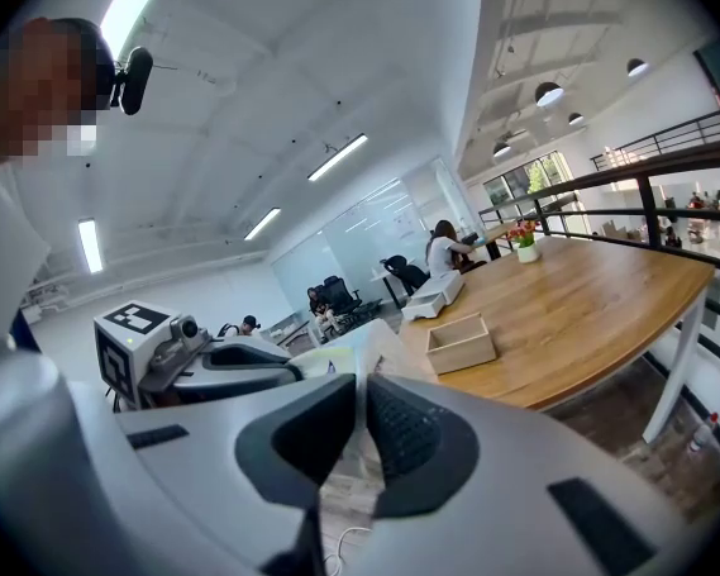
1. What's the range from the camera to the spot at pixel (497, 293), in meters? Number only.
0.7
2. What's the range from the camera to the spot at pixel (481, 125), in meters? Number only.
3.7
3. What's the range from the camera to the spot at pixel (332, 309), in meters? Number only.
3.7
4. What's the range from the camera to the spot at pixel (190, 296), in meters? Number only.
3.4
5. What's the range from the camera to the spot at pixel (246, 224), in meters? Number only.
4.6
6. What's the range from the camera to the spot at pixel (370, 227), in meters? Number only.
4.1
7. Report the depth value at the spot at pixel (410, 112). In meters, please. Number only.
2.9
